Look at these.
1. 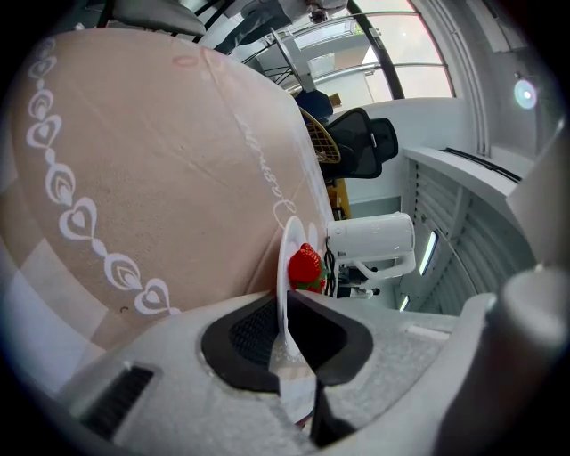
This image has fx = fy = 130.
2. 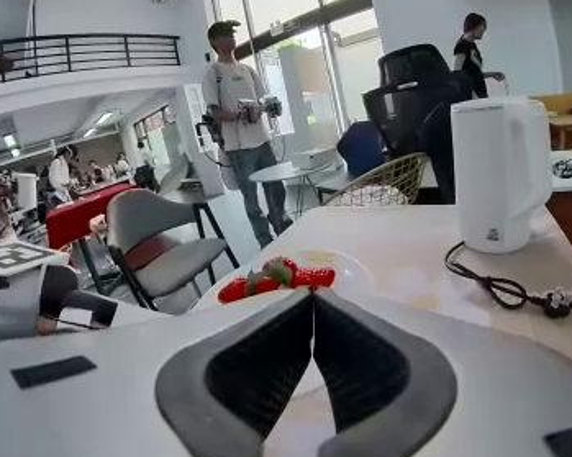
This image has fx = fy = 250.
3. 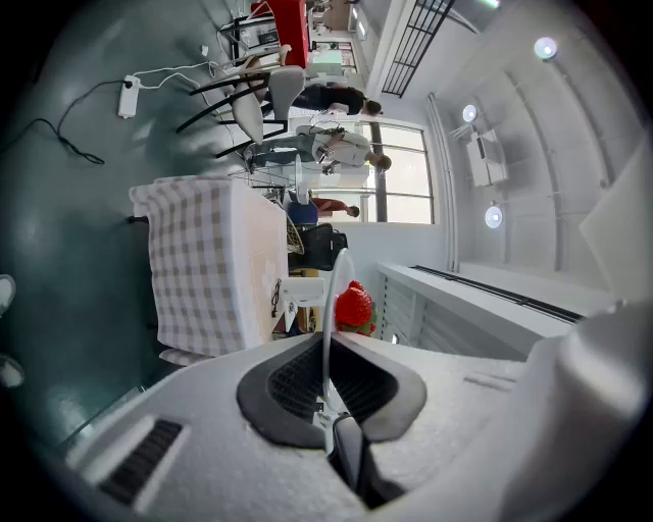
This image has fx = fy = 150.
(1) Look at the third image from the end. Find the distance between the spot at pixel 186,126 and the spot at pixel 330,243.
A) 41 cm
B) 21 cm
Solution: A)
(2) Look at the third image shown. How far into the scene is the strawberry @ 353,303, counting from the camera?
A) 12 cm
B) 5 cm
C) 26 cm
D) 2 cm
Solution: A)
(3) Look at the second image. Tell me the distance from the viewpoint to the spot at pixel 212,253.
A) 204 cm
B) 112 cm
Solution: B)
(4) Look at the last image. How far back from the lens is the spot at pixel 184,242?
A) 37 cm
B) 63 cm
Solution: A)
